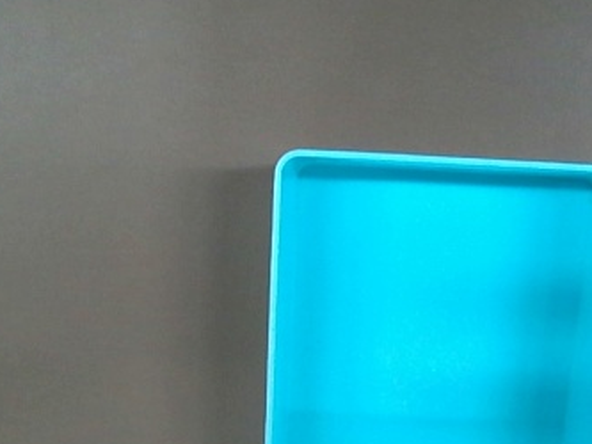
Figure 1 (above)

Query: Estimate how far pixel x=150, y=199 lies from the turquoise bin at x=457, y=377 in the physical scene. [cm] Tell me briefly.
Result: About 26.4 cm, straight-line.
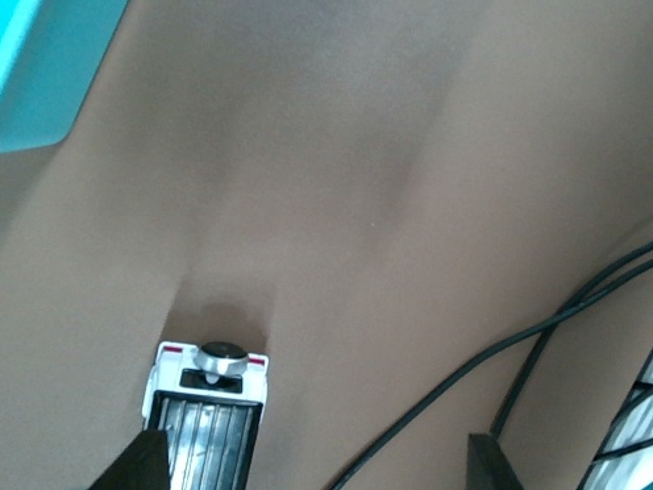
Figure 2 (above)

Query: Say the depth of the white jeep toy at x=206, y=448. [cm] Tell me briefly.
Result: The white jeep toy at x=206, y=448 sits about 22.4 cm away.
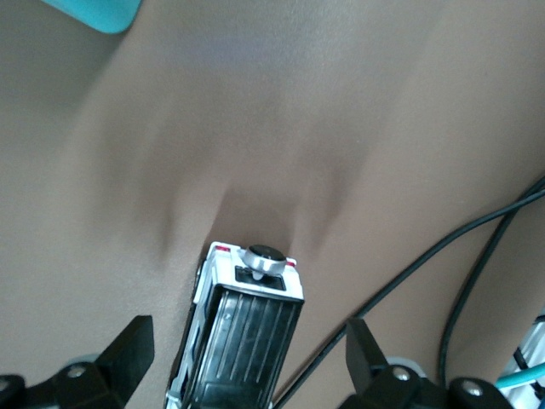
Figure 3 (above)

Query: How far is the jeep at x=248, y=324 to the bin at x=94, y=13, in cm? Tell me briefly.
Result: 14.9 cm
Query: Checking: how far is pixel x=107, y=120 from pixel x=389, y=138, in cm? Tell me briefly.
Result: They're about 15.3 cm apart.
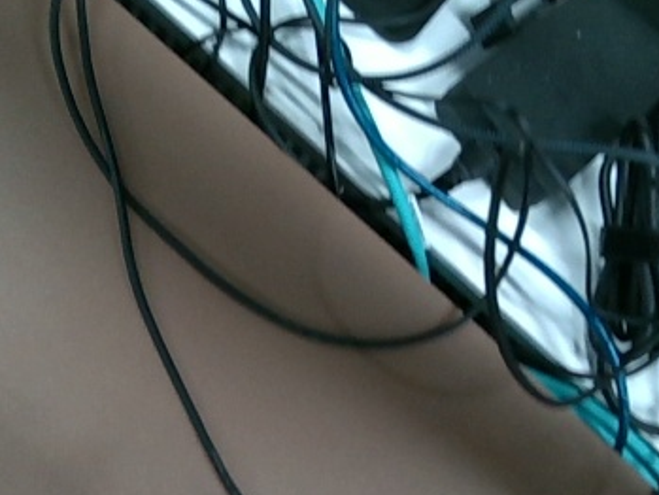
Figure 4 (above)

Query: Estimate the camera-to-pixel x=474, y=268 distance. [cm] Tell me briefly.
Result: Estimated at 39.6 cm.
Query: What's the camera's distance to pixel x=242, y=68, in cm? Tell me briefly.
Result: Around 38.6 cm.
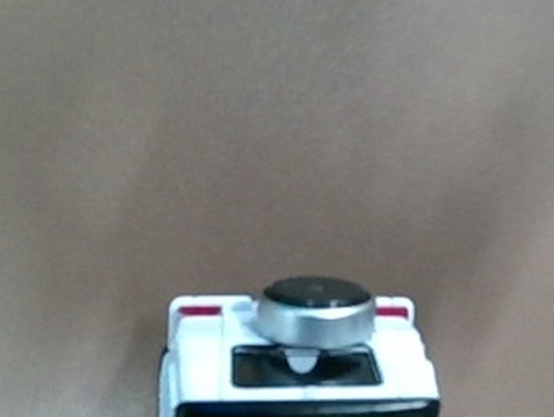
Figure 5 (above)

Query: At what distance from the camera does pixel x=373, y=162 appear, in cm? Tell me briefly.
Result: Its depth is about 19.1 cm.
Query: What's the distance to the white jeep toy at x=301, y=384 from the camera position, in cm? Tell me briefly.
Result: I'd estimate 12.6 cm.
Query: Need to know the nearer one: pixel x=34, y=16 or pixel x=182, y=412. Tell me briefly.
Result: Looks like pixel x=182, y=412.
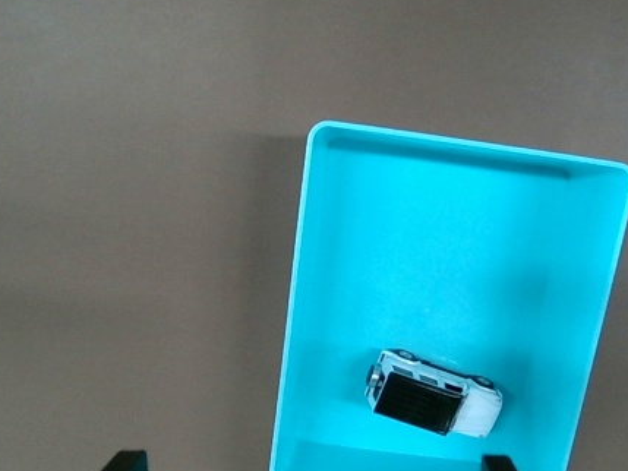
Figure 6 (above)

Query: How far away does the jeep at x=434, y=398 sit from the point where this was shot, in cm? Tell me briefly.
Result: Close to 47.6 cm.
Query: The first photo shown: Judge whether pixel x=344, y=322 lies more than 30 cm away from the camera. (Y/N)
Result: Y.
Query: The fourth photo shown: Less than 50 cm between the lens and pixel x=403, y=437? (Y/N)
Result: Y.
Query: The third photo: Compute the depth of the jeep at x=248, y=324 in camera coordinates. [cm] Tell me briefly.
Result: 15.6 cm from the camera.
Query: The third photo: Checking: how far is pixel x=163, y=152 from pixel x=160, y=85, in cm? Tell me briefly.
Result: ~3.3 cm
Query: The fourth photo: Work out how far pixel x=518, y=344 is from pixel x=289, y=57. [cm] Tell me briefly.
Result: I'd say 19.6 cm.
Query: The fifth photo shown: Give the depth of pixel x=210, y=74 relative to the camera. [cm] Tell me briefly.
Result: Depth: 18.7 cm.
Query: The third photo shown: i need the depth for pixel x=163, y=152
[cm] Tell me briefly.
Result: 17.0 cm.
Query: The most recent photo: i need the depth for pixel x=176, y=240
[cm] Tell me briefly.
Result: Close to 51.2 cm.
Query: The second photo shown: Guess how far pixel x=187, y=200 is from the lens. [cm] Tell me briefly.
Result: About 23.0 cm.
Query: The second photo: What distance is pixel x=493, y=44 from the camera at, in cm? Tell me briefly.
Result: Roughly 24.4 cm.
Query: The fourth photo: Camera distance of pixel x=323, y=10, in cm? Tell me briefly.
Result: 38.0 cm.
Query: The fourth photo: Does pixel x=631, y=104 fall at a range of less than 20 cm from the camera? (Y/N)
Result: N.
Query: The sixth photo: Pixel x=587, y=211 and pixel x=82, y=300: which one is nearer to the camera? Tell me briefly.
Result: Pixel x=587, y=211 is nearer.
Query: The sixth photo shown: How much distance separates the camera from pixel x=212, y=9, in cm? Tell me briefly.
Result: 48.1 cm from the camera.
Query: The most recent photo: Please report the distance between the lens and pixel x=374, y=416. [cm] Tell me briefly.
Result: It's roughly 53.2 cm from the lens.
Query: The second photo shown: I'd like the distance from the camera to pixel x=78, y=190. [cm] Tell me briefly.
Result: The depth is 22.2 cm.
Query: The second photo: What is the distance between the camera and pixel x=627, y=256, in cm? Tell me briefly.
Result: Roughly 28.4 cm from the viewpoint.
